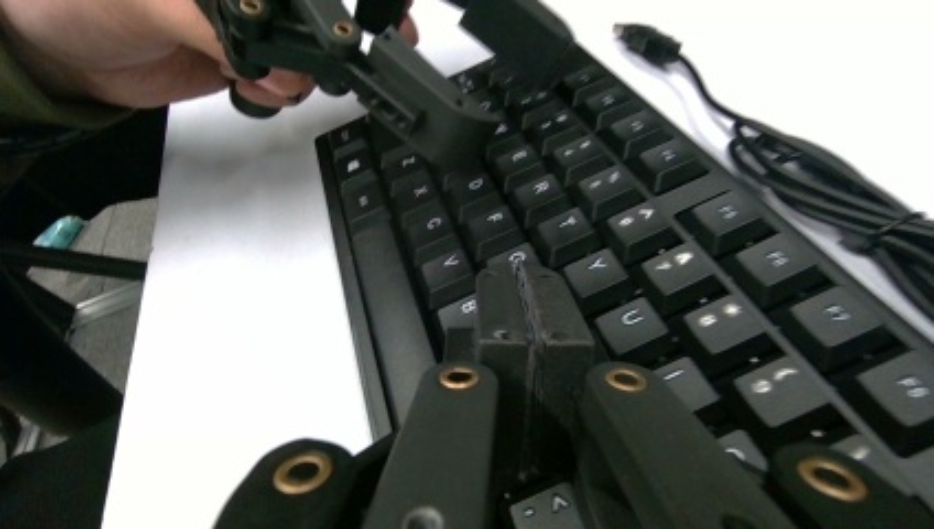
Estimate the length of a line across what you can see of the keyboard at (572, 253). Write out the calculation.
Real span ~ 16.5 cm
Edge pixels: (333, 221), (870, 294)
Apparent span = sqrt((870 - 333)**2 + (294 - 221)**2) = 542 px
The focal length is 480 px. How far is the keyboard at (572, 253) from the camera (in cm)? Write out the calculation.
Depth = focal length * real span / apparent span = 480 * 16.5 / 542 = 14.6 cm
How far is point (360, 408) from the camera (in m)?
0.148
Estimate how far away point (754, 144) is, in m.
0.164
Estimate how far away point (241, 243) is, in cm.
21.2
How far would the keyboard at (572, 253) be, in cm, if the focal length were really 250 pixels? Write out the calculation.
Depth = focal length * real span / apparent span = 250 * 16.5 / 542 = 7.6 cm
